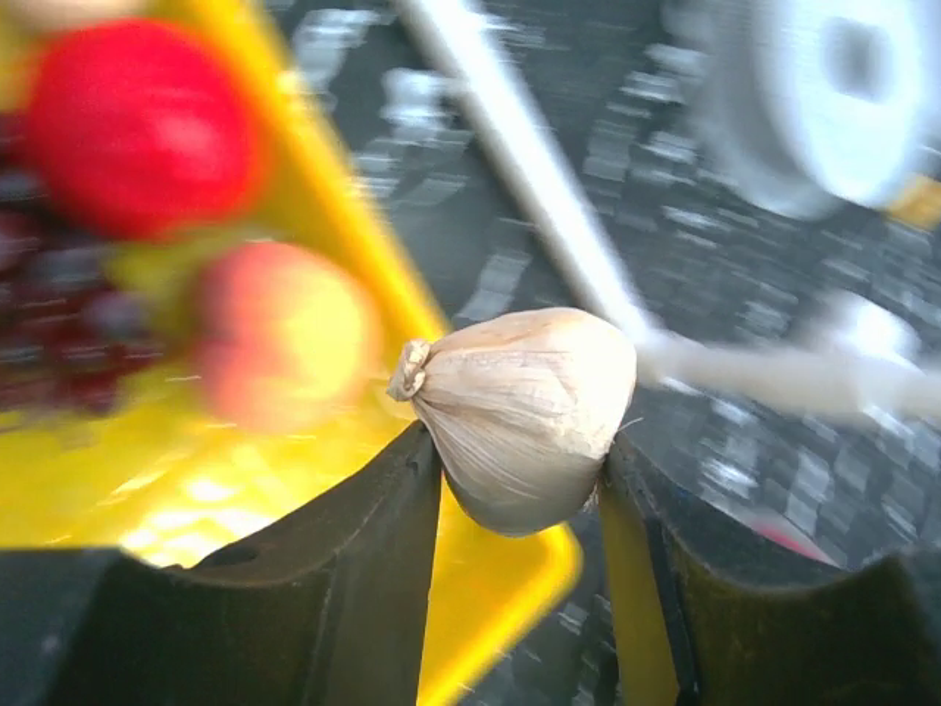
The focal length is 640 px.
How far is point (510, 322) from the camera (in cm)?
13.8
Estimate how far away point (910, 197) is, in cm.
61.3
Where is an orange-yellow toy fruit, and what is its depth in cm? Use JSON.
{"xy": [285, 356], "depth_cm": 24.0}
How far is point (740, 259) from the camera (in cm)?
48.5
